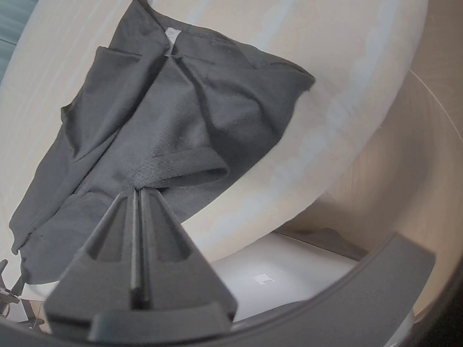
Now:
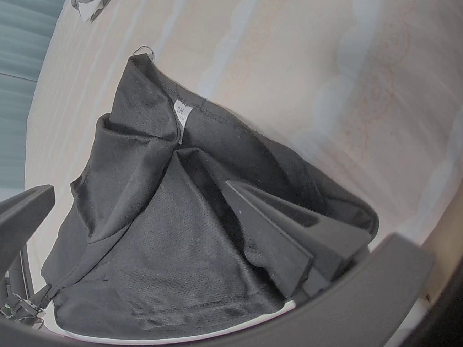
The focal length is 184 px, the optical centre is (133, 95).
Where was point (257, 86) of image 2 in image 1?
[227, 13]
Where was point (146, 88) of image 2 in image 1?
[145, 20]
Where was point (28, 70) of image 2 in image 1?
[8, 32]
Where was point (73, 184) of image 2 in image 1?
[63, 108]
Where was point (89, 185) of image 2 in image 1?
[79, 109]
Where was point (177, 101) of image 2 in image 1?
[169, 28]
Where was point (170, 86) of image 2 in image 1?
[163, 20]
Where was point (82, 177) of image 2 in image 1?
[74, 101]
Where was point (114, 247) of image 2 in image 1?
[101, 157]
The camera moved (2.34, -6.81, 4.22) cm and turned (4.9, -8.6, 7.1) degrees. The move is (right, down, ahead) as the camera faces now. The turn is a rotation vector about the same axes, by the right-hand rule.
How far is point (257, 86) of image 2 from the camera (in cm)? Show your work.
Match in image 1: (227, 13)
Lens distortion: too large to triangulate
Depth by eye ≈ 9.8 cm
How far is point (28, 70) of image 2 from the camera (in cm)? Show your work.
Match in image 1: (8, 32)
Lens distortion: too large to triangulate
Depth by eye ≈ 148.9 cm
